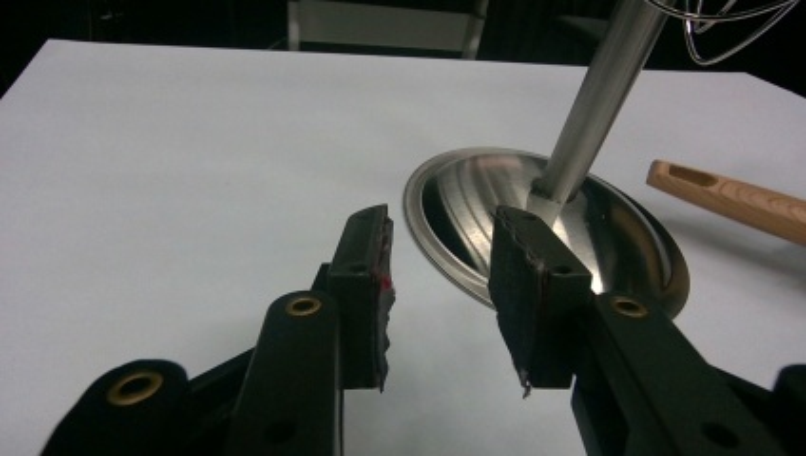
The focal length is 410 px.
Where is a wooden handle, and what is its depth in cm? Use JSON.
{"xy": [757, 206], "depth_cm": 19.9}
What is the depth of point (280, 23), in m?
1.854
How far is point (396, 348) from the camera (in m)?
0.148
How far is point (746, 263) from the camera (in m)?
0.224
